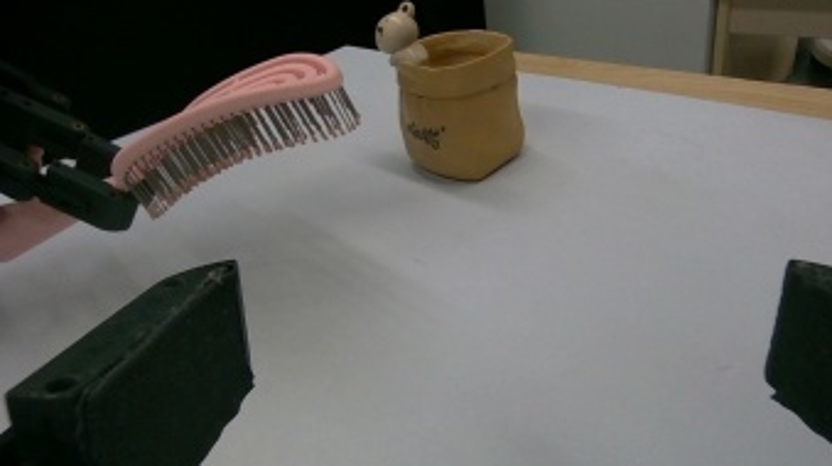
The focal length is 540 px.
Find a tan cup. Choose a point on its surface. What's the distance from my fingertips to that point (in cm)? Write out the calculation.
Where the fingertips would meet: pixel (500, 273), depth ≈ 11.2 cm
Tan cup: pixel (460, 109), depth ≈ 31.6 cm
Forward = object depth - fingertip depth = 31.6 - 11.2 = 20.4 cm
Right of the fingertips ≈ -0.7 cm
Down from the fingertips ≈ -8.5 cm
Total distance = √(forward² + right² + down²) = √(20.4² + (-0.7)² + (-8.5)²) = 22.1 cm
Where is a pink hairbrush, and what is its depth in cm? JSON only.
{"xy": [281, 106], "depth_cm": 22.9}
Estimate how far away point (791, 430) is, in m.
0.17
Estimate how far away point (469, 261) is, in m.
0.28
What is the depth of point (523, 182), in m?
0.33
